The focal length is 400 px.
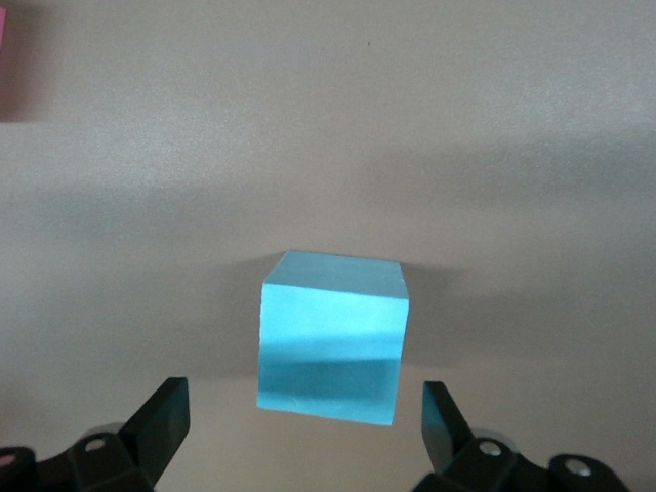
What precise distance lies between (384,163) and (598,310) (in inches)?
5.48

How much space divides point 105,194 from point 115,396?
0.419ft

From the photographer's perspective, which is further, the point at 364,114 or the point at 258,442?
the point at 258,442

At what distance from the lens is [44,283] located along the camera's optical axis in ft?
0.773

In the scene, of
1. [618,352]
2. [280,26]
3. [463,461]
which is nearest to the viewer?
[463,461]

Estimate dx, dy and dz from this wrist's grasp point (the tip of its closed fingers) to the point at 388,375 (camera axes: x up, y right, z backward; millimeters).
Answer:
(10, 35, -2)

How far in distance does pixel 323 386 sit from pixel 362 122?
12.8 centimetres

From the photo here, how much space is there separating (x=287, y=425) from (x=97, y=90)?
21.8 cm

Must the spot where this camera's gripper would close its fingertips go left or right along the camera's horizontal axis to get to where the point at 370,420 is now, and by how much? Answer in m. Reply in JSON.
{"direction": "right", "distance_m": 0.027}

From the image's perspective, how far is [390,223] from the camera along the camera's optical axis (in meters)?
0.210

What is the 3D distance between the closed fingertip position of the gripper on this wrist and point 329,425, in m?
0.090

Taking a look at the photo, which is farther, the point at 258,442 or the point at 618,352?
the point at 258,442

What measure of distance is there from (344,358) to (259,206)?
0.095 m

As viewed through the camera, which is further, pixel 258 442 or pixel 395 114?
pixel 258 442

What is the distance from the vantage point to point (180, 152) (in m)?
0.211

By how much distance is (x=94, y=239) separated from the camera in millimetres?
226

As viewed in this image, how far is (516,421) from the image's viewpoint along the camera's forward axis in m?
0.231

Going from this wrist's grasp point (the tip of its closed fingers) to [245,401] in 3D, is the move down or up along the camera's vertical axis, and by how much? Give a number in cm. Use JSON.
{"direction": "down", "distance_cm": 3.0}

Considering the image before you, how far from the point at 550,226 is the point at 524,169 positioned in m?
0.033

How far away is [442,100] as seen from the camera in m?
0.194

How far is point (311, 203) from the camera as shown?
0.693 ft

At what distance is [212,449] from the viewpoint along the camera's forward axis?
25.3 cm

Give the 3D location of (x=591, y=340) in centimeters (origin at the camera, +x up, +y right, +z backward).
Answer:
(-5.0, 14.3, -21.6)

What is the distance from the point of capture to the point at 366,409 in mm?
171

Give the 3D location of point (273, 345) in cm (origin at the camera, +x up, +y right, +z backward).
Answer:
(-4.0, -2.5, -16.8)

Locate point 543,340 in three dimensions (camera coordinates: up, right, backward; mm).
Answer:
(-50, 117, -218)

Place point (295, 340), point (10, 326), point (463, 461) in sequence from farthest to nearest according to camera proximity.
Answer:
point (10, 326) > point (295, 340) > point (463, 461)
